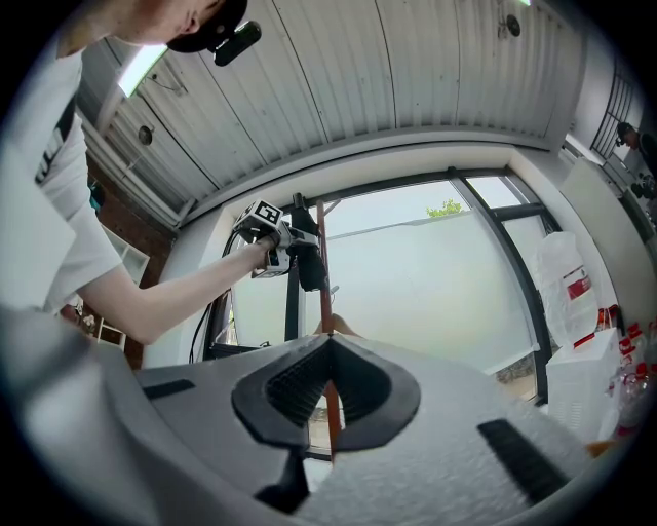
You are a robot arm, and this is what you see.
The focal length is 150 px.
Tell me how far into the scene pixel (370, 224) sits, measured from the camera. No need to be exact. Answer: Somewhere near 133 cm.
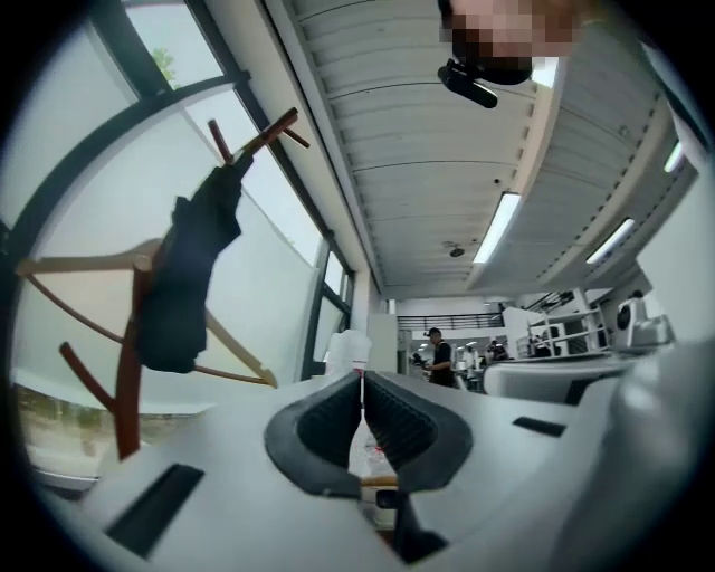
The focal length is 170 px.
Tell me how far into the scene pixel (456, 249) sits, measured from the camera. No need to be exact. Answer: Somewhere near 187 cm.
